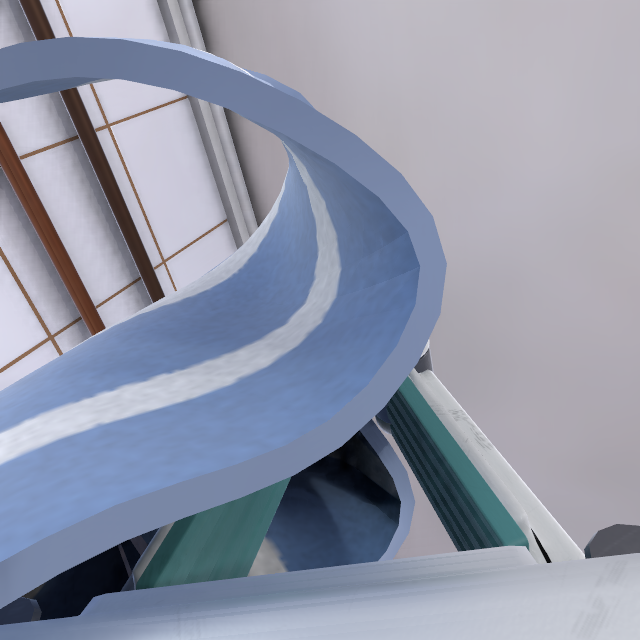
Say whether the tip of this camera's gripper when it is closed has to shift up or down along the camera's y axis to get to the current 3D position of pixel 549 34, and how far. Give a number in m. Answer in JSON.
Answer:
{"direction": "up", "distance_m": 0.231}

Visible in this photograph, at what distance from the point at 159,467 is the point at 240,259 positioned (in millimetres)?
95

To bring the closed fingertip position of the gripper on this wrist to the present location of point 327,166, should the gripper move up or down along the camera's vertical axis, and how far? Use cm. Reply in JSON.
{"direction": "up", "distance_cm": 1.6}

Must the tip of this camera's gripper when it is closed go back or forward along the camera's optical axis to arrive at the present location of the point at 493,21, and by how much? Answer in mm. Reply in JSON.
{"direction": "forward", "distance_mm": 264}

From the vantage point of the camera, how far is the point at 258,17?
21.13 inches

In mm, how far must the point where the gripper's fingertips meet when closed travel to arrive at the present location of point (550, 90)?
386

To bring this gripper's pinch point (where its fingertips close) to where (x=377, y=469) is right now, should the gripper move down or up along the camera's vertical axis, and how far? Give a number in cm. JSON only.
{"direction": "down", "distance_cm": 4.8}

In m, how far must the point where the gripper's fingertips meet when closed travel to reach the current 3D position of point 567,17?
0.39

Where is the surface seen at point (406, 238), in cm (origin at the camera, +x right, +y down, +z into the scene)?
(1.2, -1.1, 6.9)

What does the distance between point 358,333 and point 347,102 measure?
0.52m

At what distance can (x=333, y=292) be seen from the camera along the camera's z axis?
0.10m

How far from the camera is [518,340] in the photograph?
1.958ft

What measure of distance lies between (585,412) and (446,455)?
602 millimetres

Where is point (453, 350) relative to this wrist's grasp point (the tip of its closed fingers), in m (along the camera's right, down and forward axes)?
(0.164, 0.043, 0.480)

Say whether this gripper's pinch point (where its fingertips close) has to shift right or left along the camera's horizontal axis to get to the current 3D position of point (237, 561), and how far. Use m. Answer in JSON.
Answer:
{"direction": "left", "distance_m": 0.022}

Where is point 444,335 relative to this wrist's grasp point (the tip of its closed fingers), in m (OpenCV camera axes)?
(0.151, 0.024, 0.474)

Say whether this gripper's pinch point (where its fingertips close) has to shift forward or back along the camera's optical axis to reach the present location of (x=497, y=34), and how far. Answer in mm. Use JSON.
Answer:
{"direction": "forward", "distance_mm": 267}

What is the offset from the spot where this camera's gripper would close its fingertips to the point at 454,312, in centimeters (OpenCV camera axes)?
(15.7, -0.5, 44.7)

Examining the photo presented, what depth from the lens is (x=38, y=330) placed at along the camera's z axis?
47.3 cm

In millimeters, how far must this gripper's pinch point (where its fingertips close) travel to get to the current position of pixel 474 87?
390
